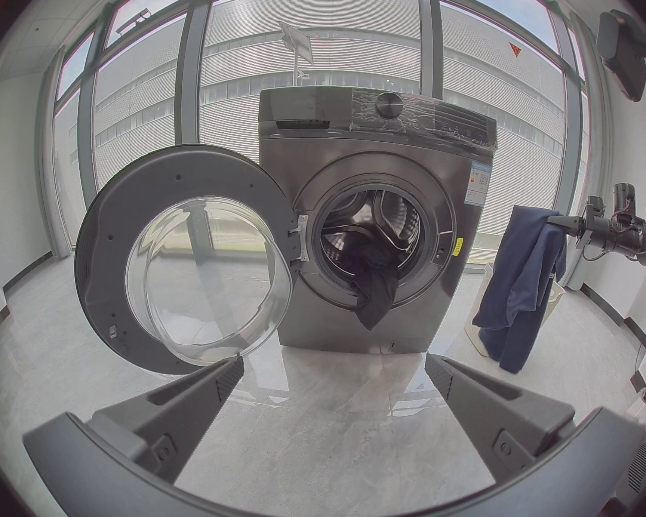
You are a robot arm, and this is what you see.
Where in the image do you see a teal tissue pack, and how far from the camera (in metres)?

I can't answer that: there isn't a teal tissue pack in the photo.

Please report the distance between the lens and the open door at <185, 261>. Use a full sentence.

The depth of the open door at <185, 261> is 0.280 metres.

